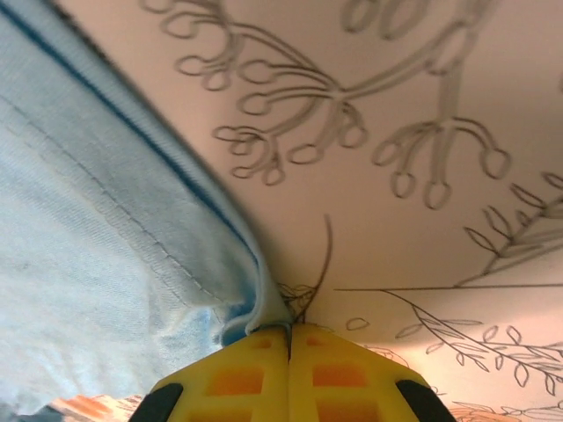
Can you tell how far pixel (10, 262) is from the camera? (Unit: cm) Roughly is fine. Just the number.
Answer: 11
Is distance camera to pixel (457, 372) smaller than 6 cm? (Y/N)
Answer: N.
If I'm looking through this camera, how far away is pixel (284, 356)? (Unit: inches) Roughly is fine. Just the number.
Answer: 3
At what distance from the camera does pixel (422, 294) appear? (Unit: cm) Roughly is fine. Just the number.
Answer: 7
